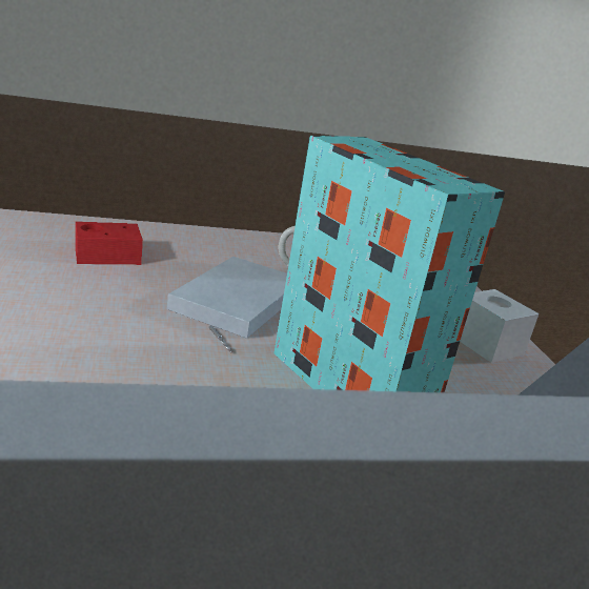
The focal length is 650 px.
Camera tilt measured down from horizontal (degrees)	24
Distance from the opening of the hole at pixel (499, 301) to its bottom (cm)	0.6
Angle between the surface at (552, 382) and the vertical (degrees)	52
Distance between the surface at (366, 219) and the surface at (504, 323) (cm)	29.2
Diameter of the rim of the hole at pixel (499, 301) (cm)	3.2
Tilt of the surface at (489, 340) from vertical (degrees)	0
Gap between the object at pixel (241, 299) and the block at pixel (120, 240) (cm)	10.3
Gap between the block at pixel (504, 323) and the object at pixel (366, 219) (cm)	18.1
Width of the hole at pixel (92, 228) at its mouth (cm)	3.1
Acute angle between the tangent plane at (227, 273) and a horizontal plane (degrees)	0
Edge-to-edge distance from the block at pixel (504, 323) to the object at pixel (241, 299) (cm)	21.0
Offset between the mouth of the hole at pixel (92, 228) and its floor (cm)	0.7
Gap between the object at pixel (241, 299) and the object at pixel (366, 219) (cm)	4.3
